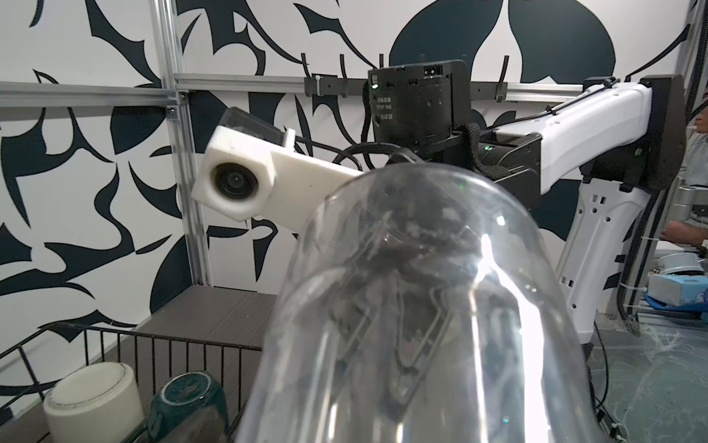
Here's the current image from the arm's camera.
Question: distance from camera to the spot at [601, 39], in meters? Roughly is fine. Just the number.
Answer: 0.59

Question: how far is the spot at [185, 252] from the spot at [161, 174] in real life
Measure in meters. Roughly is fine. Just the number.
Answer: 0.19

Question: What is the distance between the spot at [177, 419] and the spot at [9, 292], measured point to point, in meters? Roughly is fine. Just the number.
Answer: 0.40

